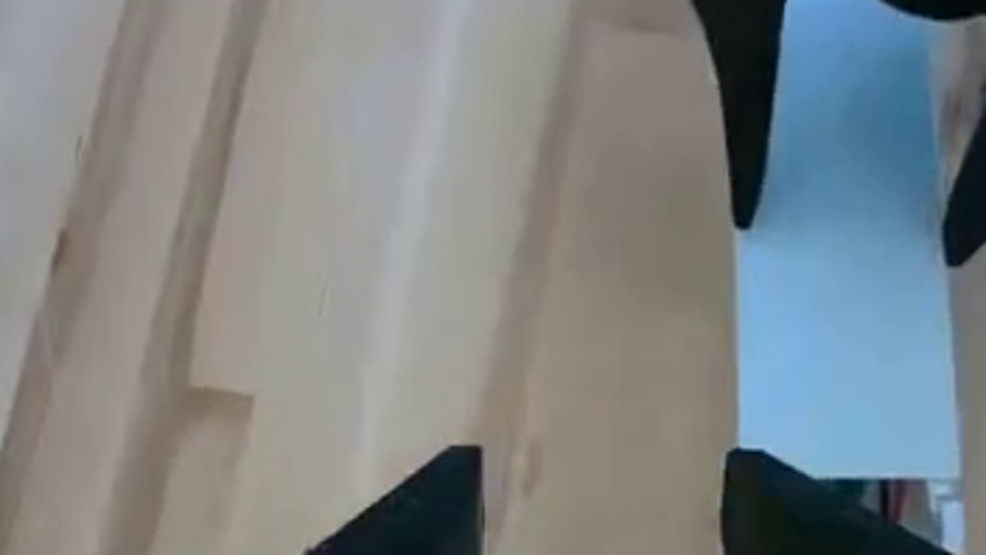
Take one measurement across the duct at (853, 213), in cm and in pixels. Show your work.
True size ≈ 4.7 cm
Endpoints: (757, 216), (939, 212)
Apparent size = √((939 - 757)² + (216 - 212)²) = 182 px
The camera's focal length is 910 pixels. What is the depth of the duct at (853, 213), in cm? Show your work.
Depth = focal length × true size / apparent size = 910 × 4.7 / 182 = 23.5 cm
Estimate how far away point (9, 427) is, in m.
0.320
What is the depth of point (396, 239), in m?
0.318
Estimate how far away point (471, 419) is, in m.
0.300
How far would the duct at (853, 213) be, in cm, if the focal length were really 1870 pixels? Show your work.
Depth = focal length × true size / apparent size = 1870 × 4.7 / 182 = 48.3 cm
